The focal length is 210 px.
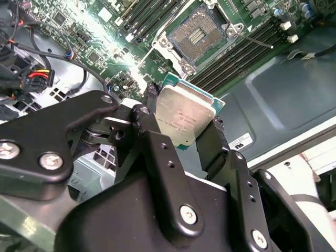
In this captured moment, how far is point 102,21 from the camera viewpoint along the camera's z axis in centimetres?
25.8

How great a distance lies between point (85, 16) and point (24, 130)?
24.0 centimetres

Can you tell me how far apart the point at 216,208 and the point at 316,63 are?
0.750 feet

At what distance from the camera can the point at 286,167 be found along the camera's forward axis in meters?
0.380

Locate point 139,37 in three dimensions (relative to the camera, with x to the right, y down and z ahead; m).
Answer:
(-0.035, -0.111, 0.264)

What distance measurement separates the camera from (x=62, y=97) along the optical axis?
317 mm

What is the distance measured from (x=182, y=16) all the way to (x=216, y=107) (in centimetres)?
16.2

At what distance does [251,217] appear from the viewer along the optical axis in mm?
76

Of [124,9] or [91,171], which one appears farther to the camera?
[91,171]

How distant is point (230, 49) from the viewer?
0.275m

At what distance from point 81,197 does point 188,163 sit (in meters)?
0.189

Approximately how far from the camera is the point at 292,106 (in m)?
0.212

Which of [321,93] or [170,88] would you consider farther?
[321,93]

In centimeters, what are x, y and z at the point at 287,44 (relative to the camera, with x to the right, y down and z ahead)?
(15.6, -10.5, 26.8)

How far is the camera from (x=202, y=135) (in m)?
0.154

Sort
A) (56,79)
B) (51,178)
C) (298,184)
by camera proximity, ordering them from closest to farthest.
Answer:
(51,178) < (56,79) < (298,184)

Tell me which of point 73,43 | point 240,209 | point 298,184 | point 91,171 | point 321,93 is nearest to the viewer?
point 240,209

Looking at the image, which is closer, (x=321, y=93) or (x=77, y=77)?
(x=321, y=93)

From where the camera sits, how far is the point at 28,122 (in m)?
0.069

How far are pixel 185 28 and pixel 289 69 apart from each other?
137 mm

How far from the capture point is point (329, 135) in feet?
0.550

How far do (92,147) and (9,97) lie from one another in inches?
7.96

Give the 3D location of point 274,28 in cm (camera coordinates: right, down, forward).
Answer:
(13.3, -12.0, 25.6)
